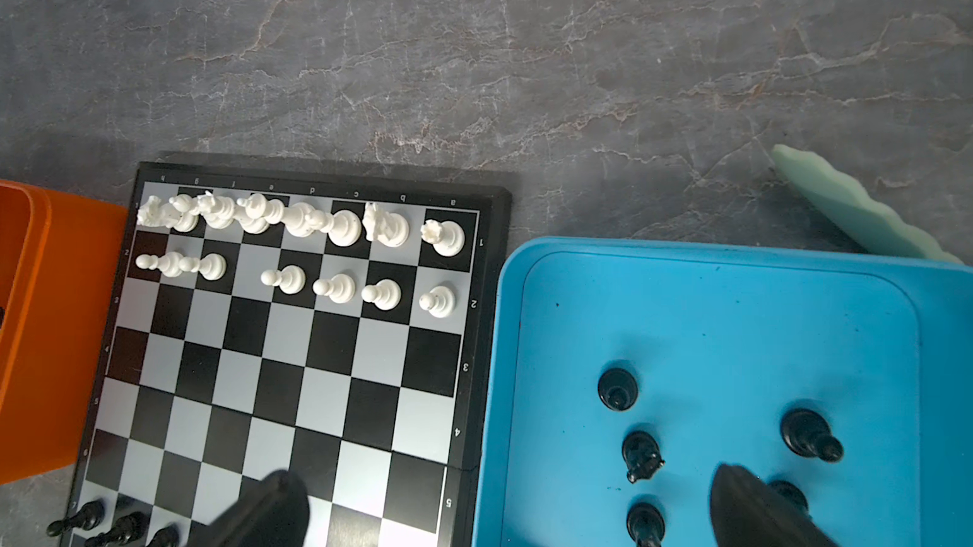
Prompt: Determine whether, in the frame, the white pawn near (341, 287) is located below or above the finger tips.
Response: above

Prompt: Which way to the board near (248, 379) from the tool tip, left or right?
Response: left

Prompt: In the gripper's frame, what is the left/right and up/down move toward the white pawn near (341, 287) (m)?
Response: 0.091 m to the left, 0.040 m down

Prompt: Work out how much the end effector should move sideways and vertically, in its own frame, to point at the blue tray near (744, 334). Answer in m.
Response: 0.118 m to the right, 0.041 m down

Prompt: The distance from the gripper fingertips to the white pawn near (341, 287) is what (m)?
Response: 0.175 m

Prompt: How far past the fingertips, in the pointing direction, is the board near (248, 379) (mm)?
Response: 136 mm

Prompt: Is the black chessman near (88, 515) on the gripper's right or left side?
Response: left

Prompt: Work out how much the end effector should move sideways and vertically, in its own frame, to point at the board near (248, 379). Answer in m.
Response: 0.154 m to the left, 0.097 m down

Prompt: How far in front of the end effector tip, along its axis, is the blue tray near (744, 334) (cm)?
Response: 10.3 cm

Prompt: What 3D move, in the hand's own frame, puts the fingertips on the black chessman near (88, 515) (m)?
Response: 0.263 m to the left, 0.177 m down, 0.109 m forward

